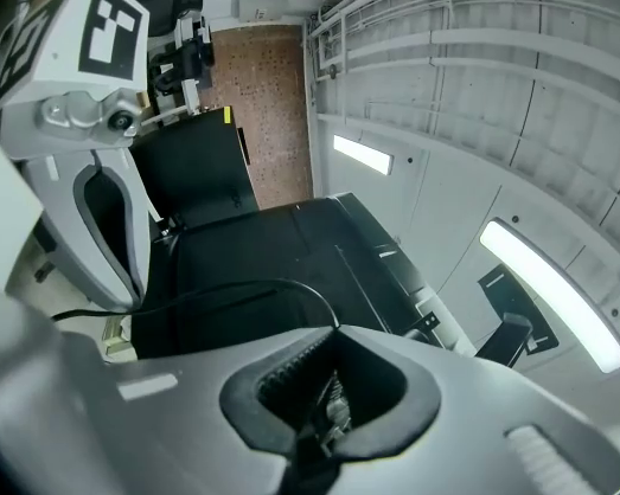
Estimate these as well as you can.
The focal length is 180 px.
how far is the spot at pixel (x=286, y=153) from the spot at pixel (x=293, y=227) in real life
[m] About 3.20 m, straight-line.
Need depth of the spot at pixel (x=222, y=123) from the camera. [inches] About 18 in.
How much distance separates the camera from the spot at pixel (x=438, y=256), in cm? Depth: 158 cm.
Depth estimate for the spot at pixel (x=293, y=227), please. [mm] Approximately 480 mm.
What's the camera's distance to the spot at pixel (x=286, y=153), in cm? Around 314 cm.
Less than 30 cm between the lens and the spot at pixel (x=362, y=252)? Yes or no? No.
